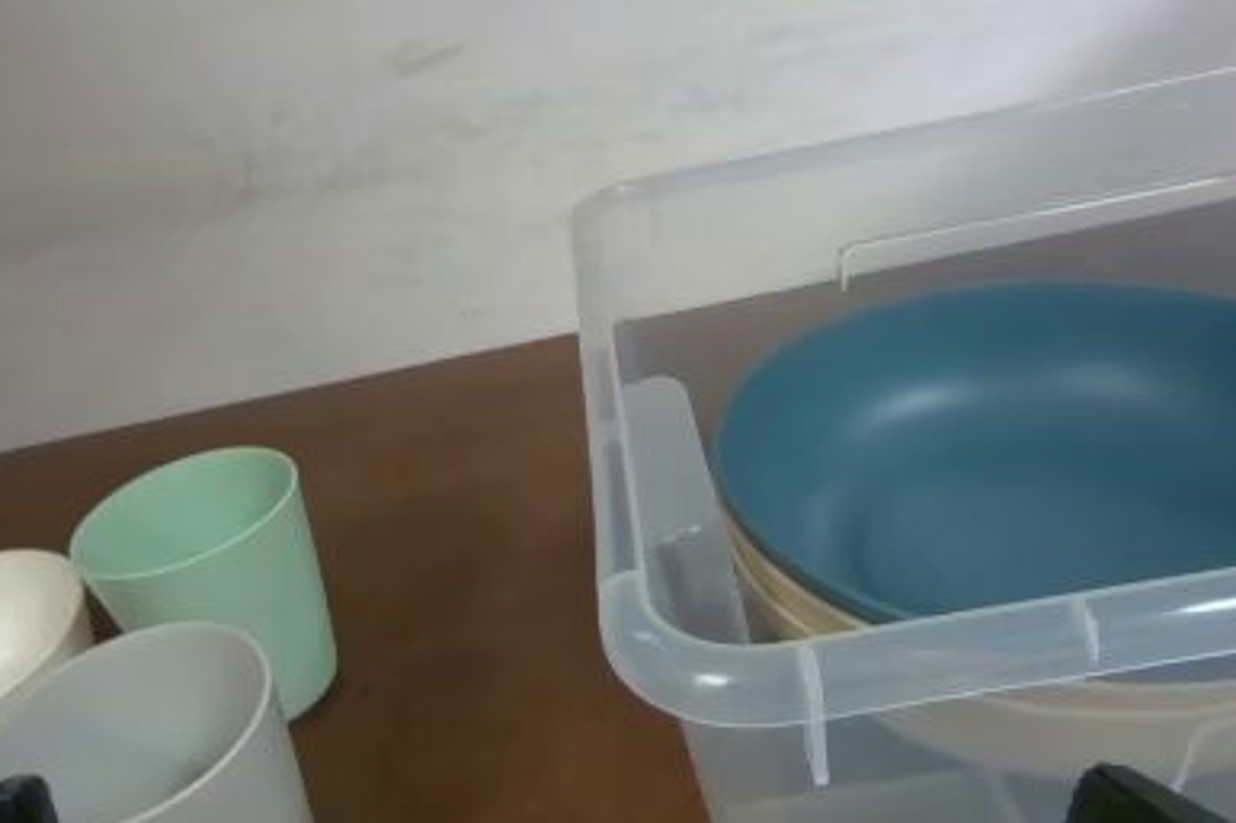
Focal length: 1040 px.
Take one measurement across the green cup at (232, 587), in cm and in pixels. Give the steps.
Real size ≈ 6.6 cm
Edges: (114, 615), (317, 568)
Apparent size = √((317 - 114)² + (615 - 568)²) = 208 px
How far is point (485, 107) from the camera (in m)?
0.560
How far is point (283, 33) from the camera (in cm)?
53.6
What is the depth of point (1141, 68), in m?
0.576
